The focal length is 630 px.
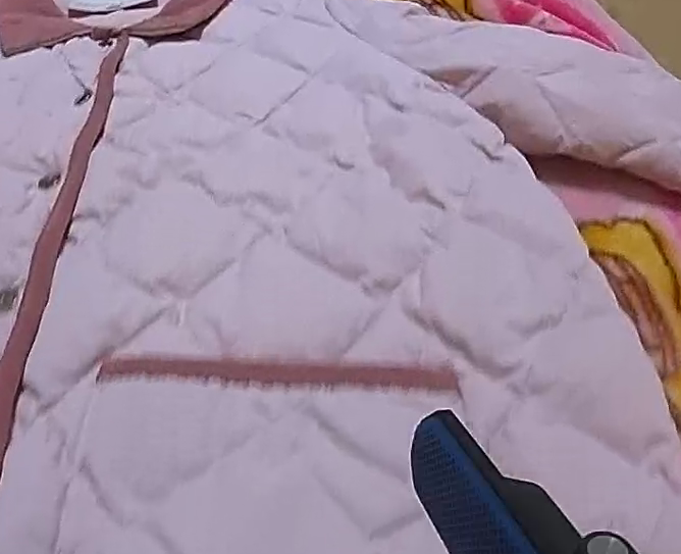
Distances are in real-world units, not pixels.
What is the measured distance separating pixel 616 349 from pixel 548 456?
6.1 cm

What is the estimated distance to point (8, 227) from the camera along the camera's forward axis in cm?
28.9

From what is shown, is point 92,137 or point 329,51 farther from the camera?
point 329,51

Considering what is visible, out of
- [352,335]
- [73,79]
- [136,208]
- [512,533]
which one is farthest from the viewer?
[73,79]

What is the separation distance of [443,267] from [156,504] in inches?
6.51

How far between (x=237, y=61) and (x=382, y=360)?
0.919 ft

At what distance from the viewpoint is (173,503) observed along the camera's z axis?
193 millimetres

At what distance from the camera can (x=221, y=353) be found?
9.62 inches

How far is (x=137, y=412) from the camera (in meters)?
0.22

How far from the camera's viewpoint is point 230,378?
23.5cm

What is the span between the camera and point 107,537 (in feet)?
0.59

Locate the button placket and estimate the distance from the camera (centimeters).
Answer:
(49,244), 28.1 centimeters

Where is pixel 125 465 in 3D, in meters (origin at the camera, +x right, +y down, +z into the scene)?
(-0.071, 0.066, 0.201)

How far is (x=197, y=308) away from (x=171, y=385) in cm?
4.3

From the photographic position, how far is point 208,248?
29.1 cm

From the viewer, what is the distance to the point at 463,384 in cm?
24.8

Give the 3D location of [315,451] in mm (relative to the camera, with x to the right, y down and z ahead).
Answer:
(-7, 61, 214)

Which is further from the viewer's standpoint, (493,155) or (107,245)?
(493,155)
